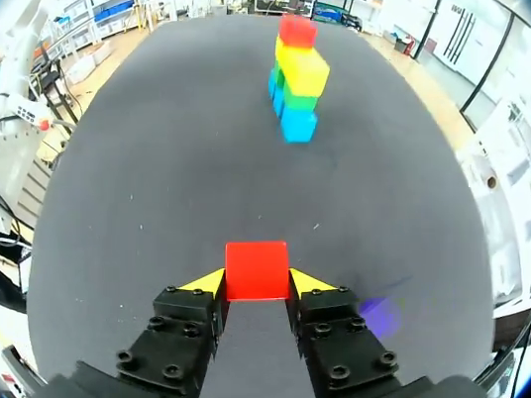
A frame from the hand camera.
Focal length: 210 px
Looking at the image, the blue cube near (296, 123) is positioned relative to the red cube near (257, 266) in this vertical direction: up.
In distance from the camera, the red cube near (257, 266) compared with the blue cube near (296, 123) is closer.
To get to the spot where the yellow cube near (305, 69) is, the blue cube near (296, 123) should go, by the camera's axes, 0 inches right, 1 inch up and 2 inches back.
